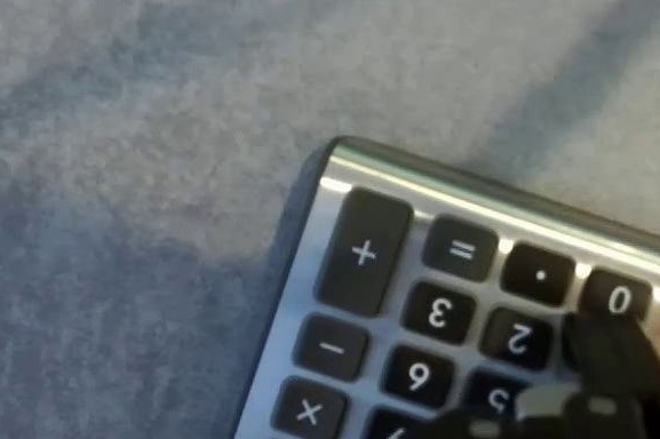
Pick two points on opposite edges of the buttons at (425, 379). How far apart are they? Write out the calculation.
Actual size ≈ 1.4 cm
Endpoints: (387, 366), (450, 388)
Size in pixels = √((450 - 387)² + (388 - 366)²) = 67 px
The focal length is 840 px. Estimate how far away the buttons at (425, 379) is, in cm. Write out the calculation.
Distance from the camera = focal length · actual size / size in pixels = 840 · 1.4 / 67 = 17.6 cm
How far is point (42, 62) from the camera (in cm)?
18.8
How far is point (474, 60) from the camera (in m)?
0.187
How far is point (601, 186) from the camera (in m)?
0.188
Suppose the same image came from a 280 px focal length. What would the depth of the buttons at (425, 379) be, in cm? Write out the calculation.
Distance from the camera = focal length · actual size / size in pixels = 280 · 1.4 / 67 = 5.9 cm
